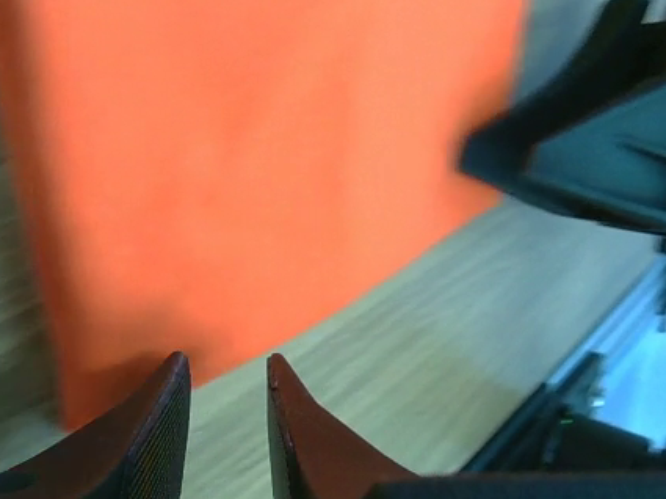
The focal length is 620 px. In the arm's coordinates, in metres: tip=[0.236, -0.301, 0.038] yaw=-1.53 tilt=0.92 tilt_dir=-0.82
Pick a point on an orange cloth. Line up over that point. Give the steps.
Orange cloth: pixel (237, 90)
Where the gripper would land: (172, 343)
Offset right in the picture ~ 0.022 m
Offset up in the picture ~ 0.063 m
Picture right, in the arm's axes = (cos(yaw), sin(yaw)) = (cos(-1.53), sin(-1.53)) = (0.041, -0.999)
Picture up, in the arm's axes = (-sin(yaw), cos(yaw)) = (0.999, 0.041)
Move = offset right * picture right + offset up * picture up = 0.022 * (0.041, -0.999) + 0.063 * (0.999, 0.041) = (0.064, -0.019) m
Target = tip + move = (0.236, -0.301) + (0.064, -0.019) = (0.300, -0.320) m
Distance to move = sqrt(0.064**2 + (-0.019)**2) = 0.067 m
Lined up to begin with (within 0.02 m)? 0.067 >= 0.02, so no
